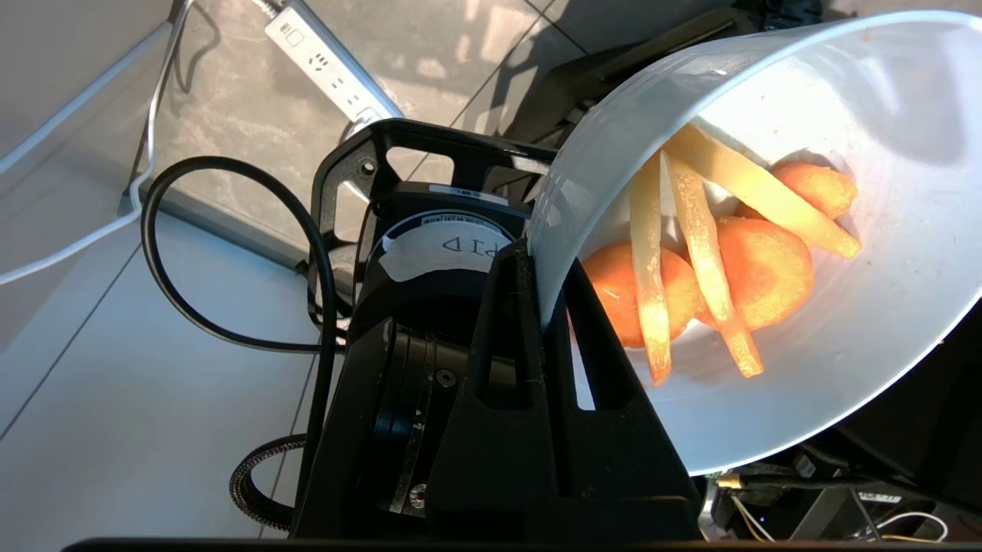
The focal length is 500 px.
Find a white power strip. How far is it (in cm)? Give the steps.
Pixel: (329, 62)
Edges: (315, 84), (350, 53)
Span in pixels = √((350 - 315)² + (84 - 53)²) = 47 px
Actual span ≈ 6.6 cm
Distance = focal length · actual span / span in pixels = 500 · 6.6 / 47 = 70.2 cm
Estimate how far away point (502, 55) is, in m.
0.69
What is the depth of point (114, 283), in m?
0.75
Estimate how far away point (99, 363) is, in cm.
68.1
